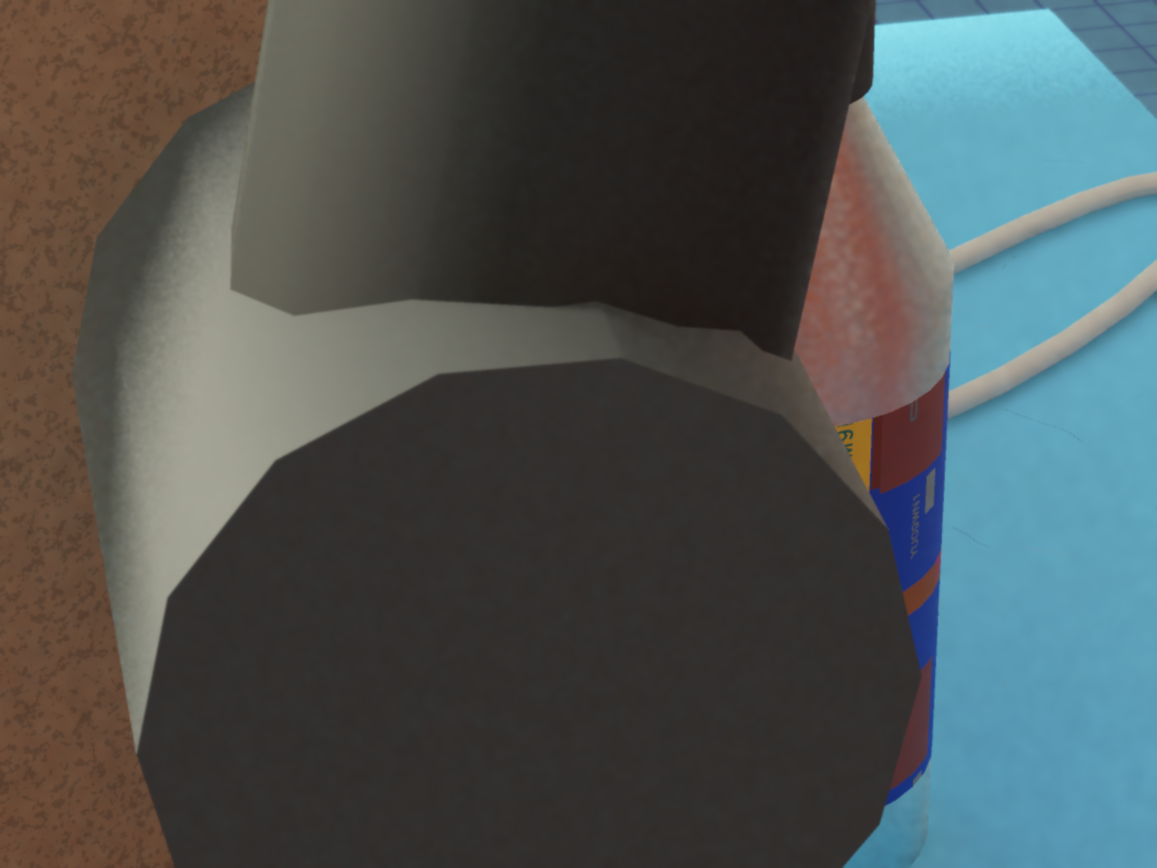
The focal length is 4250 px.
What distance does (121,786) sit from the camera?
0.49 meters

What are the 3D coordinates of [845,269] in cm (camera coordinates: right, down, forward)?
(3.8, -2.4, 60.8)

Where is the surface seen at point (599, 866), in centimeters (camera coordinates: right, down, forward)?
(0.2, 4.0, 39.1)

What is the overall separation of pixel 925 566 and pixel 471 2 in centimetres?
28.4

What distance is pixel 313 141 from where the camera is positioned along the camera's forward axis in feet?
1.25

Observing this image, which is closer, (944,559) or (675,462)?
(675,462)

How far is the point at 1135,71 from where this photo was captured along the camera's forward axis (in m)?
2.67

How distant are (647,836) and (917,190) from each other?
516mm

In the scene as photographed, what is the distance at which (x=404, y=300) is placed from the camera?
0.38 meters

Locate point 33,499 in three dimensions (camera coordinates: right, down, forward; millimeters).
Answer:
(-61, 7, 472)

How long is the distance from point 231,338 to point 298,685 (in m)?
0.04

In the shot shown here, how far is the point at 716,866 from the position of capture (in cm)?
39.3

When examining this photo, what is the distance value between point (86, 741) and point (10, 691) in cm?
1.3

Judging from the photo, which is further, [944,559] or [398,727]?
[944,559]

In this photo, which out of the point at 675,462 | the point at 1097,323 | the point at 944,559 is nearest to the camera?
the point at 675,462

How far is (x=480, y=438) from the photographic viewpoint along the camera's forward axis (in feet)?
1.21

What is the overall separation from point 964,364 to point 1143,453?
0.158 feet

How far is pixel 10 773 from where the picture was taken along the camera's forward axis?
485 mm

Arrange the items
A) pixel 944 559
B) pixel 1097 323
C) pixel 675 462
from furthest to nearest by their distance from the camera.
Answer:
pixel 1097 323, pixel 944 559, pixel 675 462

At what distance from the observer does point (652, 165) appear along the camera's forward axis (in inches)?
14.70

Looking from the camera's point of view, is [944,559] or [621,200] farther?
[944,559]

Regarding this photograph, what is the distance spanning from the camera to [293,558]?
37.1 centimetres

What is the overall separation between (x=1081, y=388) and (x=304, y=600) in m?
0.46
